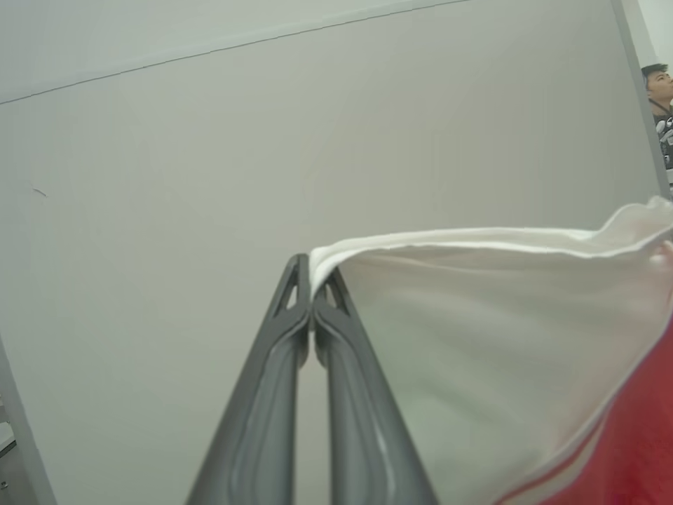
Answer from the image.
How far away does the surface at (59, 315) sit from the point where this was shot?
(A) 44.6 cm
(B) 94.8 cm
Answer:
(A)
The pale partition wall at (271, 154) is how far from the camera?
(A) 47.5 cm
(B) 74.9 cm
(C) 30.1 cm
(D) 118.1 cm
Answer:
(A)
Under 90 cm from the camera, the surface at (232, 144)?
(A) No
(B) Yes
Answer:
(B)
